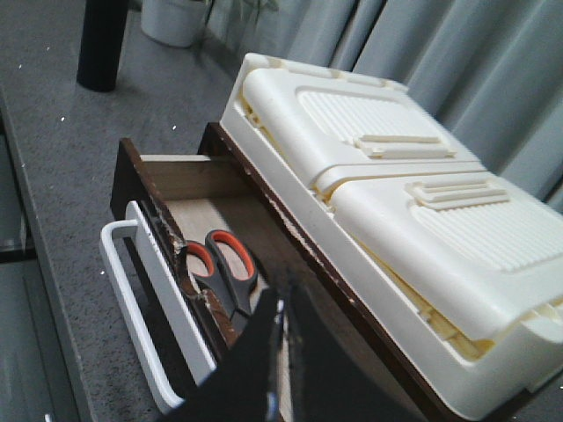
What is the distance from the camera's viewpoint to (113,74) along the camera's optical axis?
79.3cm

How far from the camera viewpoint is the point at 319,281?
1.024ft

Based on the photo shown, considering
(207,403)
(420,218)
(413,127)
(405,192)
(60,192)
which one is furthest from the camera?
(60,192)

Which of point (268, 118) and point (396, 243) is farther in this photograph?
point (268, 118)

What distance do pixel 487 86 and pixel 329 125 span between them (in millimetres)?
491

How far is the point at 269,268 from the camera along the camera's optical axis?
16.03 inches

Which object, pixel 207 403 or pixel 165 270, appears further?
pixel 165 270

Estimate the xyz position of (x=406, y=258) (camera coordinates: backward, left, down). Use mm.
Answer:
(-265, -75, 35)

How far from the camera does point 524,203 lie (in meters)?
0.386

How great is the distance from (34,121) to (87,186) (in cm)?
16.0

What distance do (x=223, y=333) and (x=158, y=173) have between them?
0.646 ft

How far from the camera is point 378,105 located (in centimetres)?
44.1

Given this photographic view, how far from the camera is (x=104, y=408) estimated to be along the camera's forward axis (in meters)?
0.379

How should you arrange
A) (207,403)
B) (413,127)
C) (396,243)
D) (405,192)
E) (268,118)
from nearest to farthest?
(207,403), (396,243), (405,192), (268,118), (413,127)

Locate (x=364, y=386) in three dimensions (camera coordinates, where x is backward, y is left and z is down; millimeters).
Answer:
(-69, -13, 30)

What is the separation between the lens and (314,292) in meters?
0.314

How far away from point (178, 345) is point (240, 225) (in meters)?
0.166

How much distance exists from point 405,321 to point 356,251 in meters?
0.054

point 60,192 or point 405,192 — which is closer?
point 405,192

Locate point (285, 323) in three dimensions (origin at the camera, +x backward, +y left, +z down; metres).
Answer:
(-0.094, 0.000, 0.027)

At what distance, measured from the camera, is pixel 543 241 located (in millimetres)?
329

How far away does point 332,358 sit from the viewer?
78 mm
